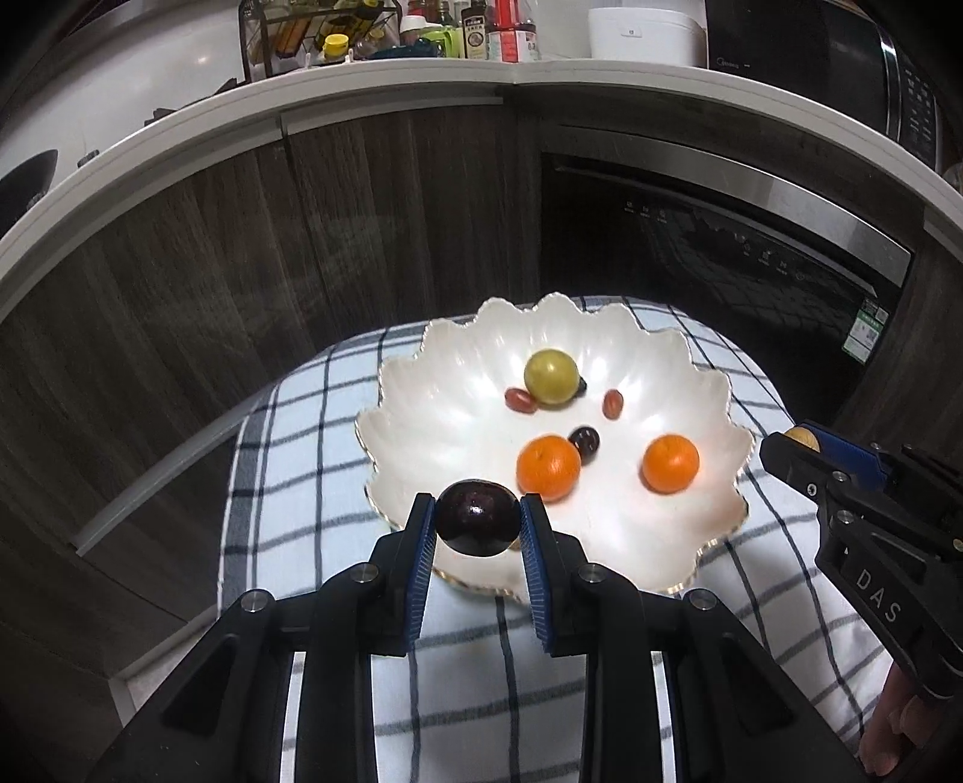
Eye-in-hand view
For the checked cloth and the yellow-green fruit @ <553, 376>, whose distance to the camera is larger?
the yellow-green fruit
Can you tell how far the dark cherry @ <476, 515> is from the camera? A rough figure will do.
approximately 11 cm
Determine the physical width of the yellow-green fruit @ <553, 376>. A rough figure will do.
approximately 5 cm
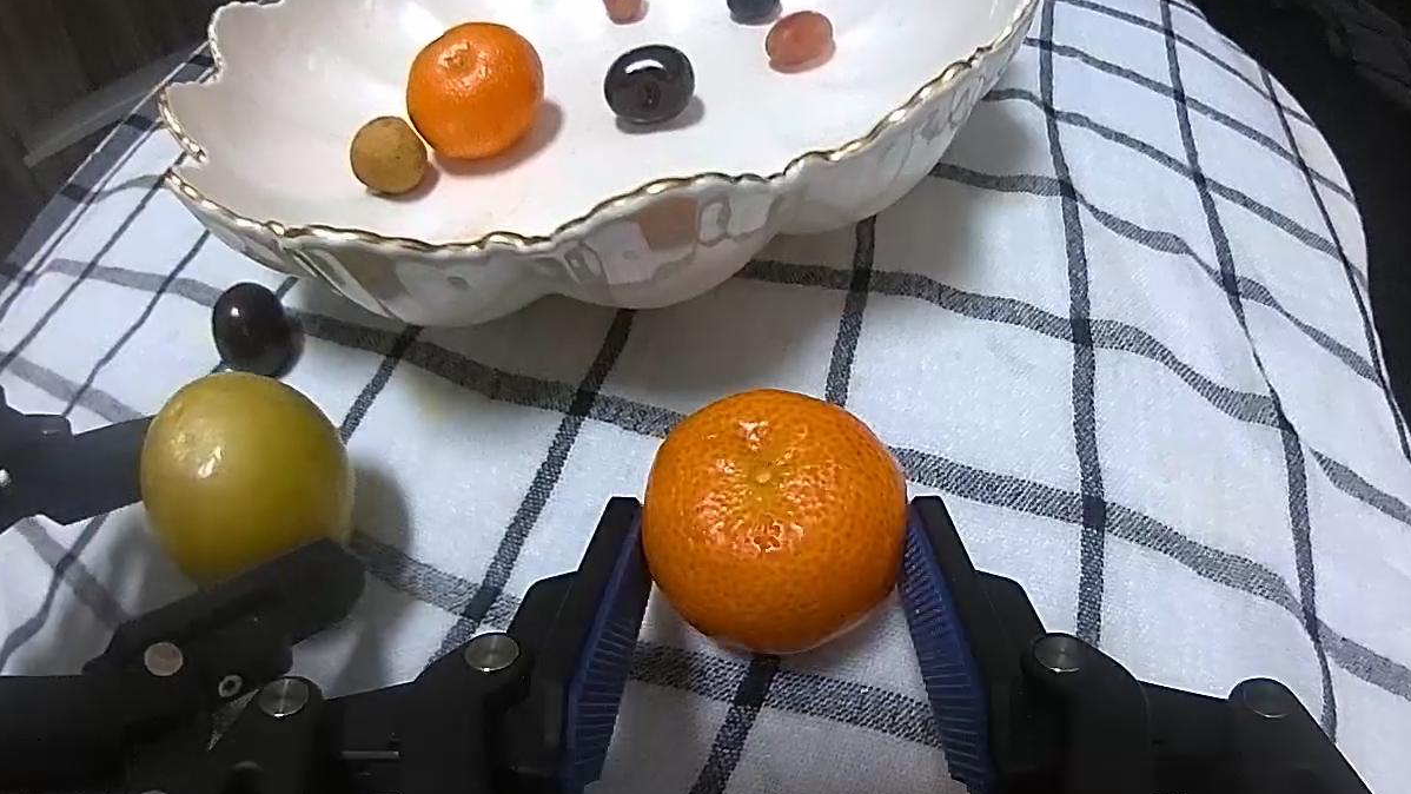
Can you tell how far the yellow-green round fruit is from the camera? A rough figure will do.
approximately 10 cm
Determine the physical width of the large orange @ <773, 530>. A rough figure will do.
approximately 4 cm
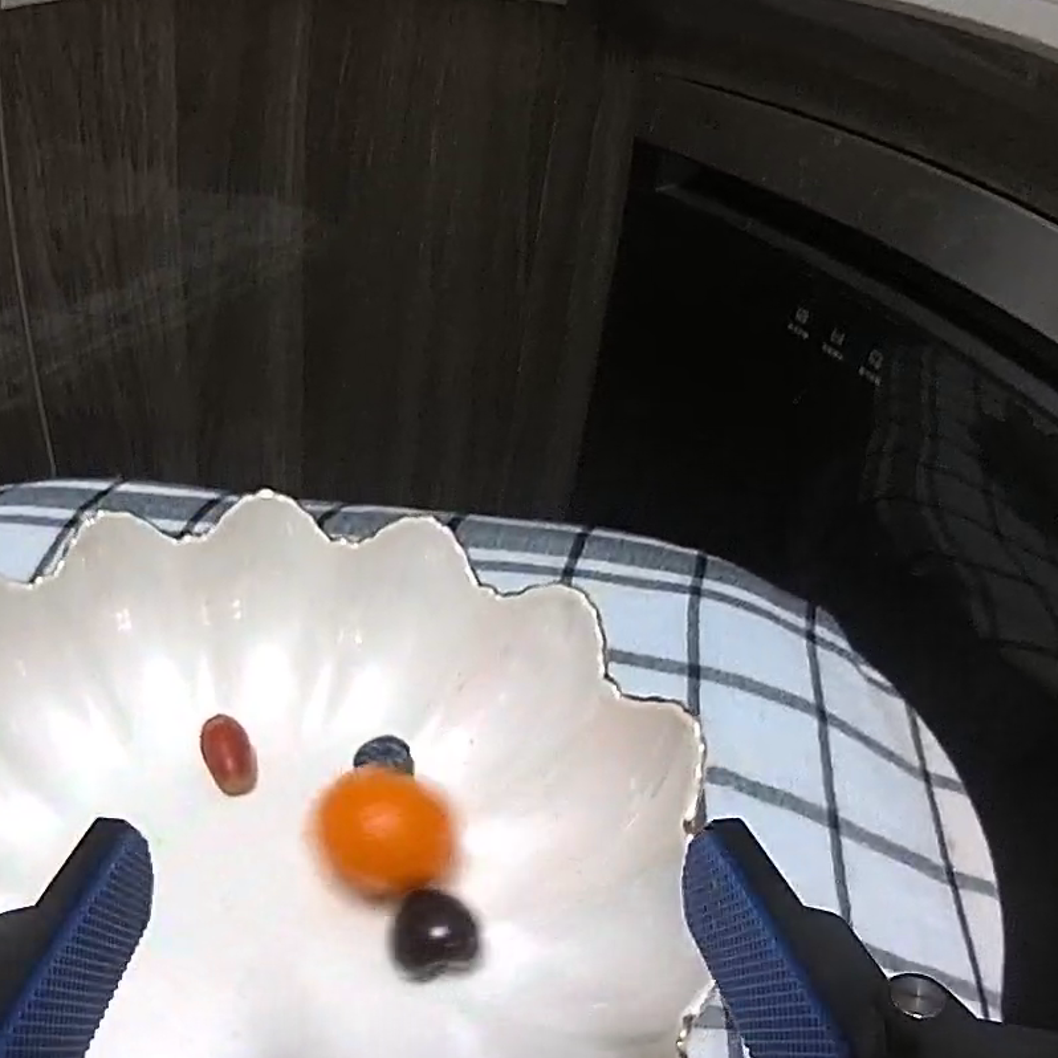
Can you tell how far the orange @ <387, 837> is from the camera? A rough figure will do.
approximately 24 cm
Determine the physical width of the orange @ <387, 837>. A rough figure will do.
approximately 4 cm
